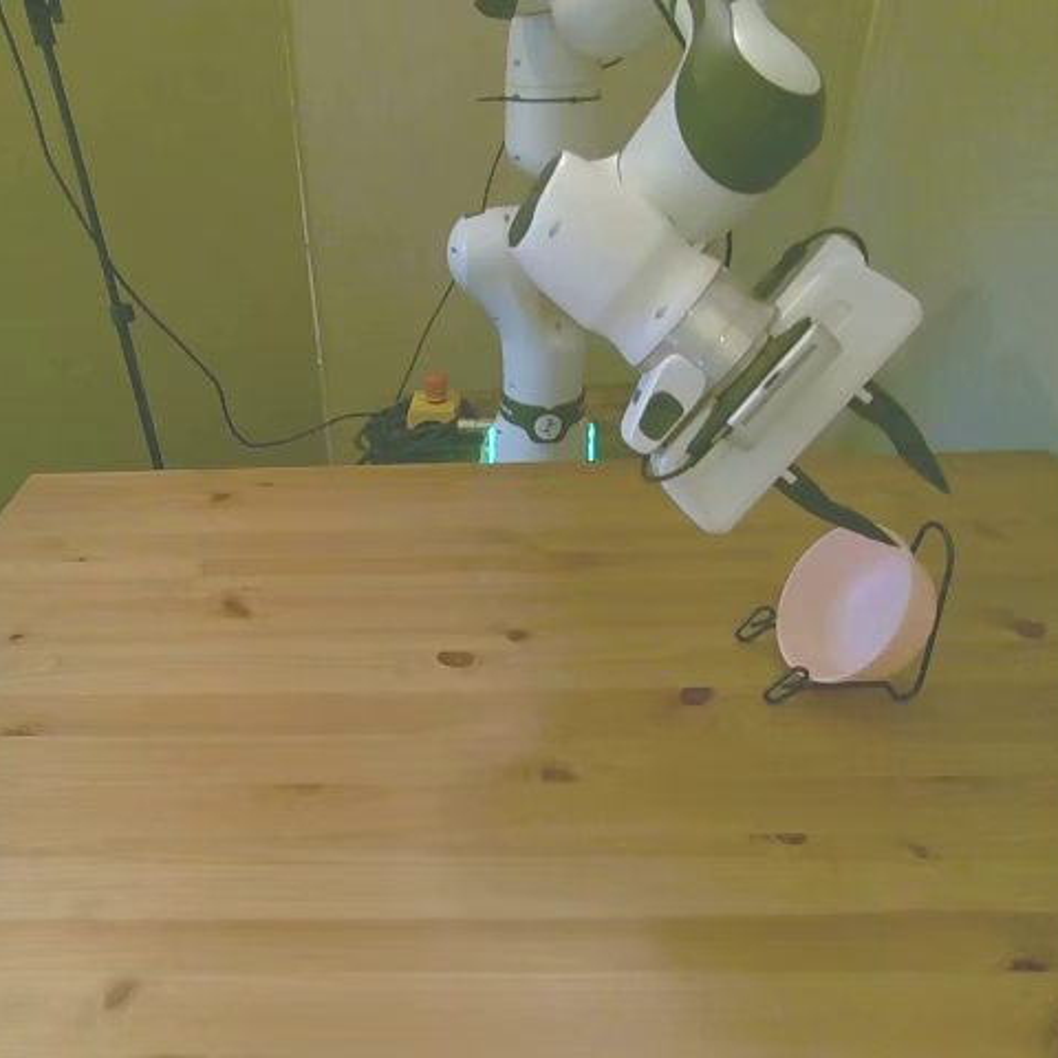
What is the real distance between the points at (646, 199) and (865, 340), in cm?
17.0
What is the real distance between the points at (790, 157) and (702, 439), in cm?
18.0
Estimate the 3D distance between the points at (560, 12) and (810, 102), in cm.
27.5
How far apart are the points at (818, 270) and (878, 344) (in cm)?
6.2
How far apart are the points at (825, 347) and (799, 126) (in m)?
0.136
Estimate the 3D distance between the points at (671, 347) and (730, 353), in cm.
3.7
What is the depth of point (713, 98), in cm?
52.2
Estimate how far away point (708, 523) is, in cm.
60.4
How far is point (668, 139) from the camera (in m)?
0.557
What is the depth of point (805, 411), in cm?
57.9
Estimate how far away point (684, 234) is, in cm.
59.6
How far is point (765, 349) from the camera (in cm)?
56.6
